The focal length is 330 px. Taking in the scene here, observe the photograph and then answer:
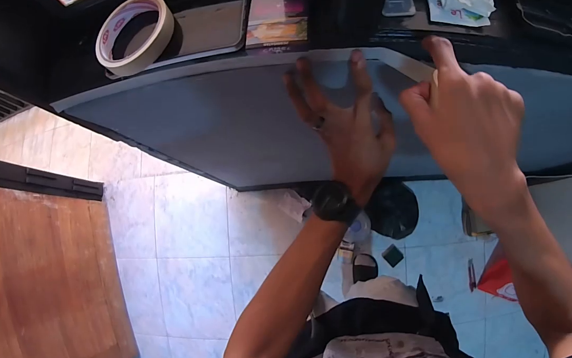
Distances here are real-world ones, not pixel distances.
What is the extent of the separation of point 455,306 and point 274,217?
0.92m

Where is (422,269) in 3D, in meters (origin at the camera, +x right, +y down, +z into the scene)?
(0.582, 0.394, 1.289)

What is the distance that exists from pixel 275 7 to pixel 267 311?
31.8cm

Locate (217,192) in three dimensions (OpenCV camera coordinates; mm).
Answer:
(-326, 59, 1514)

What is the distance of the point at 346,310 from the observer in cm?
52.2

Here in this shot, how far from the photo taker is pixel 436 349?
0.33 m

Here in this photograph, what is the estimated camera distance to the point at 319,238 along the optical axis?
1.270 feet

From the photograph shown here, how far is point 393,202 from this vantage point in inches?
49.54

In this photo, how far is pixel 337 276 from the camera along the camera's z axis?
1.35m

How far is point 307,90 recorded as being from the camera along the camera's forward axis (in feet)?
1.15

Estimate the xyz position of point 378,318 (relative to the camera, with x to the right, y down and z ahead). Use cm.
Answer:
(14.1, 22.4, 47.5)

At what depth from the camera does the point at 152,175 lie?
1554 millimetres

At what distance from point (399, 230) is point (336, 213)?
101.1cm

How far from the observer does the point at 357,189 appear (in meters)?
0.39

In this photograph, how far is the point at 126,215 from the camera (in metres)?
1.54
